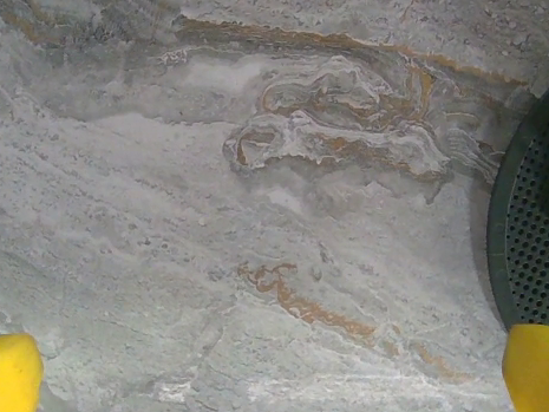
Checking alignment with the black perforated spool at pixel <533, 261>: does the arm go left or right?
=> Pretty sure it's right.
Estimate how far from the lens the black perforated spool at pixel <533, 261> is. I need it in mm.
=> Depth: 216mm.
